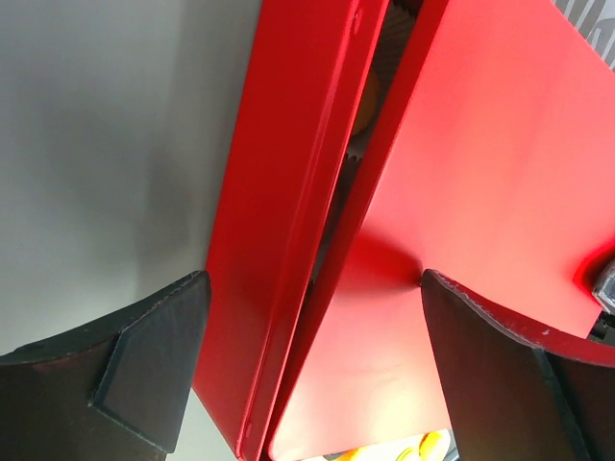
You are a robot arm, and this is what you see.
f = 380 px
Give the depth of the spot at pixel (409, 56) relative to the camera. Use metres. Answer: Estimated at 0.118m.
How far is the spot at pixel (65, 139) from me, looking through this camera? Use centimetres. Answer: 12.2cm from the camera.
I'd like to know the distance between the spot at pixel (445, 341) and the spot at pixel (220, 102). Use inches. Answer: Best guess: 4.8in.
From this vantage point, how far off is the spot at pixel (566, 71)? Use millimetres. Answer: Somewhere near 151mm.
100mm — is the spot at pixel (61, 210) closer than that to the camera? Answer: nope
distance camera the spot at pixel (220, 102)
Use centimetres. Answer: Close to 15.0cm.
